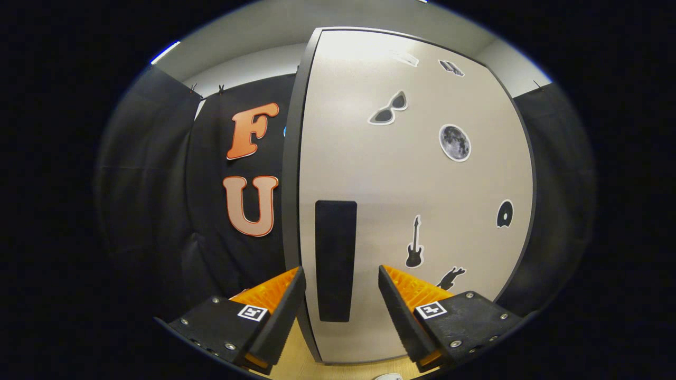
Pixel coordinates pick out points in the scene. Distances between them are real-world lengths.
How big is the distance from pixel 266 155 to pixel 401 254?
2.184 ft

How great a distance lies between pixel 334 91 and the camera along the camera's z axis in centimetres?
13.8

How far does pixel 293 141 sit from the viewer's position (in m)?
0.14

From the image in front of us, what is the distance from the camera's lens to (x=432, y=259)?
0.485ft

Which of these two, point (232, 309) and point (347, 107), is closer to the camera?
point (232, 309)

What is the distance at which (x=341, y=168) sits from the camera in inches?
5.59

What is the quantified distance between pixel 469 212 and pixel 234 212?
0.82 metres

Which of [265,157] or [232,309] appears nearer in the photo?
[232,309]

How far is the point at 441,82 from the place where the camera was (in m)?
0.14

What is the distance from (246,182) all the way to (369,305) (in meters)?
0.70

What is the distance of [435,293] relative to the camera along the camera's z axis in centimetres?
7.8

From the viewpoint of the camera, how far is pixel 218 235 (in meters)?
0.70

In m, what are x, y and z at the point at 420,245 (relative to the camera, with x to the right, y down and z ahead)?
(0.074, 0.052, 0.147)

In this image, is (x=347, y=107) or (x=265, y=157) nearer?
(x=347, y=107)

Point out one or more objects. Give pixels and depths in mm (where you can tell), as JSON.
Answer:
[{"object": "guitar", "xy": [414, 243], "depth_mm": 146}, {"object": "dark handle", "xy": [335, 259]}, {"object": "cabinet door", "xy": [411, 211], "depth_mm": 145}, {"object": "moon", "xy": [454, 142], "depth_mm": 141}]

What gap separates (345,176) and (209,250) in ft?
3.13

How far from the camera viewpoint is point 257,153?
25.34 inches

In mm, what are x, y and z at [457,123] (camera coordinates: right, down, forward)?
(124, -91, 140)
